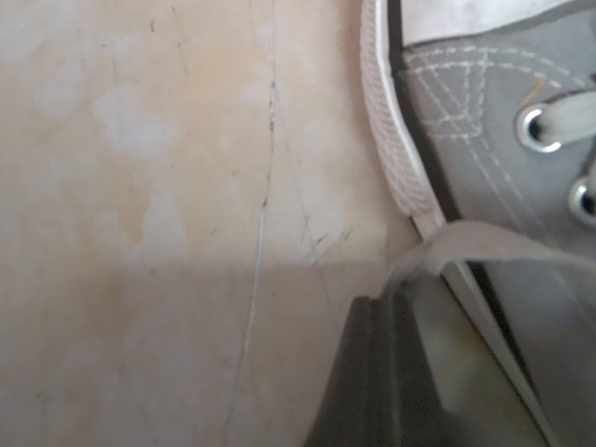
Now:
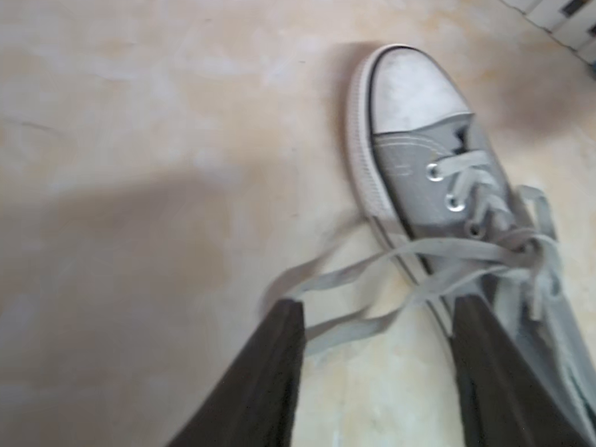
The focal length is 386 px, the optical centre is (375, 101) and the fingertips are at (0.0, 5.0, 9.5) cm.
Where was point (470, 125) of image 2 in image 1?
out of view
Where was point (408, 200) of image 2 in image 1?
[467, 190]
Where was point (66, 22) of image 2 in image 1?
out of view
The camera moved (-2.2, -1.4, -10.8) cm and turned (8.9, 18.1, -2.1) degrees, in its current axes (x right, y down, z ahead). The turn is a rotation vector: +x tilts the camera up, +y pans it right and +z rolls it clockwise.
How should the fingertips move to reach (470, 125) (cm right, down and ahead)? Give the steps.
Same point in image 1: out of view, so can't triangulate
Depth by eye ≈ 21.6 cm
Right of the camera = (x - centre x) · depth / focal length = (470 - 375) · 21.6 / 386 = 5.3 cm
Down from the camera = (y - centre y) · depth / focal length = (125 - 101) · 21.6 / 386 = 1.3 cm
From the fingertips = (right, down, depth) - fingertips = (5.3, 1.3, 21.6) - (0.0, 5.0, 9.5) = (5.3, -3.7, 12.1) cm
Between the fingers? no
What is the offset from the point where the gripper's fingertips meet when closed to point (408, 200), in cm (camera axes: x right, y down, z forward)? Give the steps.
Same point in image 1: (467, 190)
Lens distortion: small
Corrected for the turn = (467, 190) rotated by (-8.9, -18.1, 2.1) degrees = (340, 255)
Parallax in x = 340 - 408 = -68 px
Pixels from centre = 340 - 375 = -35 px
Depth = (focal length · move right - pixels from centre · move ahead) / parallax = (386 · (-2.2) - (-35) · (-10.8)) / (-68) = (-849.2 - 378) / (-68) = -1227.2 / (-68) = 18.0 cm
Right of the camera ≈ 1.5 cm
Down from the camera ≈ 4.3 cm
From the fingertips = (right, down, depth) - fingertips = (1.5, 4.3, 18.0) - (0.0, 5.0, 9.5) = (1.5, -0.7, 8.5) cm
Between the fingers? no
